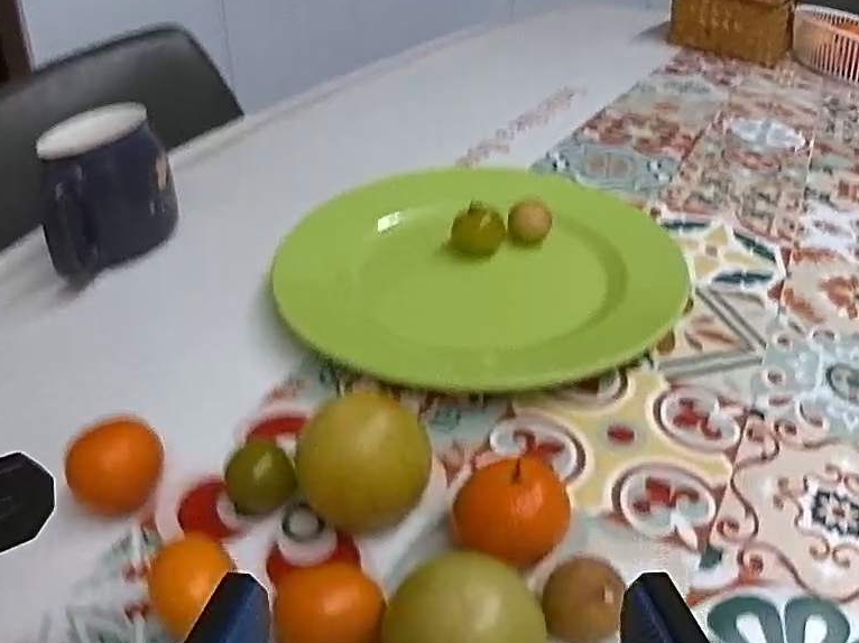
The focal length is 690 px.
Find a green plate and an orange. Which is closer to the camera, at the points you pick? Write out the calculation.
Green plate: pixel (369, 281), depth ≈ 37.3 cm
Orange: pixel (513, 509), depth ≈ 22.2 cm
Compare the depths: 22.2 < 37.3
Closer to the camera: orange
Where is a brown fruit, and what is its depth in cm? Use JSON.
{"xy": [581, 599], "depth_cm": 20.5}
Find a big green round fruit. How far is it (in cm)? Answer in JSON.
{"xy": [463, 635], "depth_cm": 17.9}
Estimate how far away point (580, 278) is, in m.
0.37
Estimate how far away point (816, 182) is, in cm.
49.8
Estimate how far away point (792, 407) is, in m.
0.30
